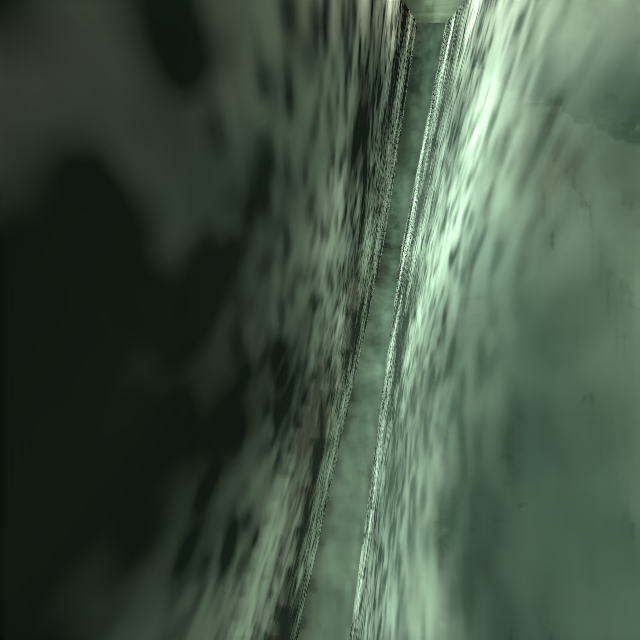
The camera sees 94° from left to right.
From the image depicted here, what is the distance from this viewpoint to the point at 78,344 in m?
0.065

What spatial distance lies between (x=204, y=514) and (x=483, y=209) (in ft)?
0.814

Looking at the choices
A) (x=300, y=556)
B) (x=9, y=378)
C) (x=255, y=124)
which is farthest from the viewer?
(x=300, y=556)

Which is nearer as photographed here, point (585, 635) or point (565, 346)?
point (585, 635)

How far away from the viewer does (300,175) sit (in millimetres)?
185

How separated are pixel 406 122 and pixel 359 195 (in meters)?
1.447

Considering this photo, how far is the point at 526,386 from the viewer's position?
11.2 cm

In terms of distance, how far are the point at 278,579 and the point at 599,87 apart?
0.470 metres

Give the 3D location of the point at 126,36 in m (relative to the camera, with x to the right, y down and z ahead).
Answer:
(-0.042, -0.061, 0.064)

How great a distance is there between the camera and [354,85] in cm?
29.1

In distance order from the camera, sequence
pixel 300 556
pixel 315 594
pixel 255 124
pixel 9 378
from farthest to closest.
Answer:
pixel 315 594, pixel 300 556, pixel 255 124, pixel 9 378

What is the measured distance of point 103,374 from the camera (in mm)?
73

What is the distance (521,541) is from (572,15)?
208mm

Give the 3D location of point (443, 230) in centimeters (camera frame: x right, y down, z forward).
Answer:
(15.4, -11.1, 37.1)

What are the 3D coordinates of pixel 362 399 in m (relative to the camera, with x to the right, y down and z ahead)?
(0.169, 0.316, 1.185)

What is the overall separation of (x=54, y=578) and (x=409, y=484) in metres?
0.301

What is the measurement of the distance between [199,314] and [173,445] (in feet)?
0.154

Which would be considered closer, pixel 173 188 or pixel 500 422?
pixel 173 188

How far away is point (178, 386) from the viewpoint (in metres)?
0.102

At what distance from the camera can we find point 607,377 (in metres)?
0.074

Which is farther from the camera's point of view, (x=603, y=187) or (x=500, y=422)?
(x=500, y=422)

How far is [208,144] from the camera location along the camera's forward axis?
96mm

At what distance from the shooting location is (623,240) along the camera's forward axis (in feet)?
0.252
